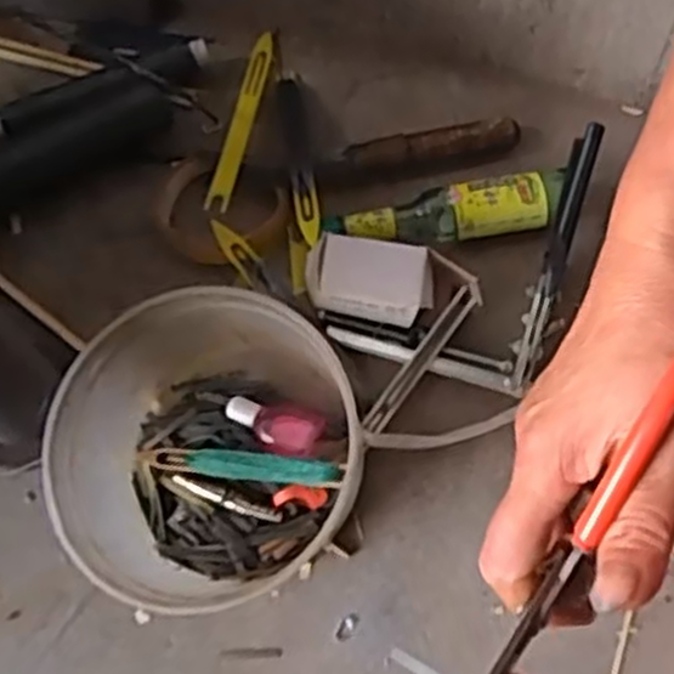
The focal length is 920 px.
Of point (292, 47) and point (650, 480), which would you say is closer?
point (650, 480)

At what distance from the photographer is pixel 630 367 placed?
0.966 feet

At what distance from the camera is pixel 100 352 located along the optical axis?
0.533m

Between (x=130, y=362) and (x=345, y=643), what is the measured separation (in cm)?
20.9

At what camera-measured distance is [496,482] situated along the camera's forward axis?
605mm

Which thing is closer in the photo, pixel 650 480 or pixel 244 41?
pixel 650 480

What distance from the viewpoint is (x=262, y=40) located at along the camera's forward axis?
71.0 cm

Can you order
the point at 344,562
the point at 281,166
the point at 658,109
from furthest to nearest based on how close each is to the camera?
the point at 281,166 → the point at 344,562 → the point at 658,109

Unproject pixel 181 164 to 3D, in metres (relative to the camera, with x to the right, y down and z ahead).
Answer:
(-0.109, -0.123, 0.665)

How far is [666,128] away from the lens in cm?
30.9

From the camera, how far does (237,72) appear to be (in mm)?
707

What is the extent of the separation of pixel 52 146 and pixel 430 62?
0.281 metres

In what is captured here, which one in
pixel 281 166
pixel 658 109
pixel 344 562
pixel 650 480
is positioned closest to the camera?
pixel 650 480

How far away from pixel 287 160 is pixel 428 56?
0.456 ft

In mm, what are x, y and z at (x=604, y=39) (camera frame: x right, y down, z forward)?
(196, -219, 644)

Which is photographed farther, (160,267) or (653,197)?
(160,267)

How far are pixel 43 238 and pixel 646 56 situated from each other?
0.452 m

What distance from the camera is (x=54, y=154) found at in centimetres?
66.5

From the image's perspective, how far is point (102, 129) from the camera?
66.5 centimetres

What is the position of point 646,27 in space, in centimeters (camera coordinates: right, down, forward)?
(22.3, -22.3, 62.6)

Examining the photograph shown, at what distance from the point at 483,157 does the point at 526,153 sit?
3.6 centimetres

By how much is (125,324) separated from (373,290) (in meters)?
0.153

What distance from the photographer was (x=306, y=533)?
22.85 inches
